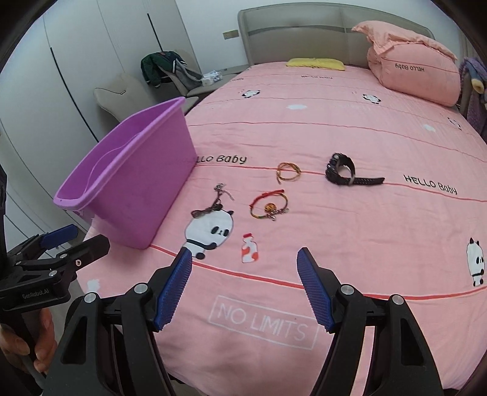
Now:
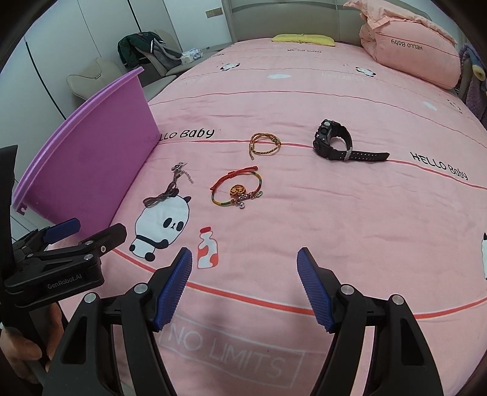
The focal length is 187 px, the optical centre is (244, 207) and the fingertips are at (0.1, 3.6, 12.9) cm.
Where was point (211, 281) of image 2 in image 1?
[253, 271]
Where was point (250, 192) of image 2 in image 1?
[279, 209]
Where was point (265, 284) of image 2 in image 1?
[293, 272]
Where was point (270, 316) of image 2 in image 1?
[297, 294]
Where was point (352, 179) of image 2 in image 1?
[355, 199]
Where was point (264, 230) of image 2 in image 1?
[291, 236]
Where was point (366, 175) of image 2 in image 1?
[365, 195]
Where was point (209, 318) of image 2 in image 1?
[252, 297]
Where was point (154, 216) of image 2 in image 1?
[201, 225]
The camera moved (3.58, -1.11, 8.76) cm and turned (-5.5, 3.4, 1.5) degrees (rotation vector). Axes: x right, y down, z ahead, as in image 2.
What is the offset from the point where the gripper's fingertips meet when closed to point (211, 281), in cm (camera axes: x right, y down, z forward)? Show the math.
Match in image 1: (253, 271)
Lens distortion: too large to triangulate
Depth by eye ~ 19.1 cm
Right of the camera ~ -3.6 cm
Down from the camera ~ 8.1 cm
Offset = (right, down, depth) - fingertips = (-3.6, 8.1, 19.1) - (0.1, 3.6, 12.9) = (-3.7, 4.5, 6.2) cm
Between the fingers? no
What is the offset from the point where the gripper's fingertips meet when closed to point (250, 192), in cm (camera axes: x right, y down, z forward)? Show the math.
Match in image 1: (279, 209)
Lens distortion: small
With the camera's turn undone = (279, 209) rotated by (5.5, -3.4, -1.5) degrees = (268, 190)
Parallax in x = 268 - 250 = 18 px
Pixels from centre = 268 - 244 = 24 px
Depth = (focal length * move right - pixels from centre * move ahead) / parallax = (187 * 3.58 - 24 * 8.76) / 18 = (669.46 - 210.24) / 18 = 459.22 / 18 = 25.5 cm
Right of the camera = (x - centre x) * depth / focal length = (250 - 244) * 25.5 / 187 = 0.8 cm
Down from the camera = (y - centre y) * depth / focal length = (192 - 207) * 25.5 / 187 = -2.0 cm
Offset = (right, down, depth) - fingertips = (0.8, -2.0, 25.5) - (0.1, 3.6, 12.9) = (0.7, -5.6, 12.6) cm
Between the fingers? no
